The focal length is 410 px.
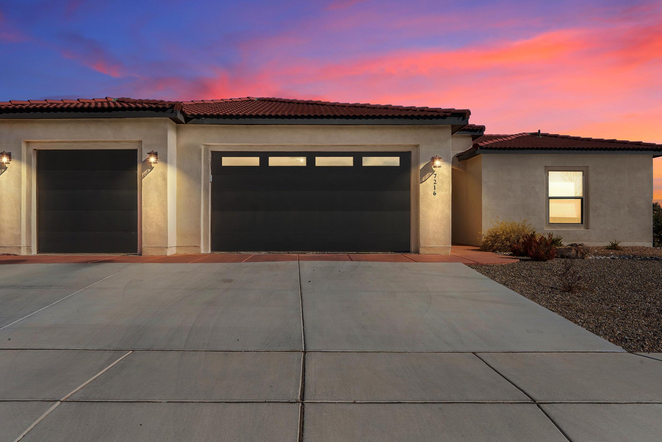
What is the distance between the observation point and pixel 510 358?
4.31 metres

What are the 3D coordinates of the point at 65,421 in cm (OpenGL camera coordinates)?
(-196, -148, -294)

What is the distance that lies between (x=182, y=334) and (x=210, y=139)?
23.2 feet

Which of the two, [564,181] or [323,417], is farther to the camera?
[564,181]

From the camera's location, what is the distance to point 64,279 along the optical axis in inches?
278

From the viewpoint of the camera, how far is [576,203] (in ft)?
45.9

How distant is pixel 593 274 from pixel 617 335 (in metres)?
3.13

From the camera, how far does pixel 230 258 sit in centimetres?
955

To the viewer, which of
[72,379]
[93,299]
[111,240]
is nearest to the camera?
[72,379]

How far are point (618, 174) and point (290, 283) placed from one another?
1252 cm

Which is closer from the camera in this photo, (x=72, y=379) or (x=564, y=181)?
(x=72, y=379)

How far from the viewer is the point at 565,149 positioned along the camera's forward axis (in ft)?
44.8

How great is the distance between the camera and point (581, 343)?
477cm

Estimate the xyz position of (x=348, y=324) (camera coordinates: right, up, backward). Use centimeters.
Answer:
(22, -131, -519)

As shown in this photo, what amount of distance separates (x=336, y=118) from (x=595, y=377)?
829cm

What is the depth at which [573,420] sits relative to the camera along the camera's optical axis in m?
3.07

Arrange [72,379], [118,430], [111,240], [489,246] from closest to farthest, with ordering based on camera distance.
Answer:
[118,430]
[72,379]
[111,240]
[489,246]

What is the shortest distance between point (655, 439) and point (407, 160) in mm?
8837

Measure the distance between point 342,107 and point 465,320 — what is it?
27.1ft

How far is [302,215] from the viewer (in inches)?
431

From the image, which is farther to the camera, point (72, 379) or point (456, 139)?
point (456, 139)

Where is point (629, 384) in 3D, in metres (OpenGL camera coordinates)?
(2.63, -1.44, -3.70)

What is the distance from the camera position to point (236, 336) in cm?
474
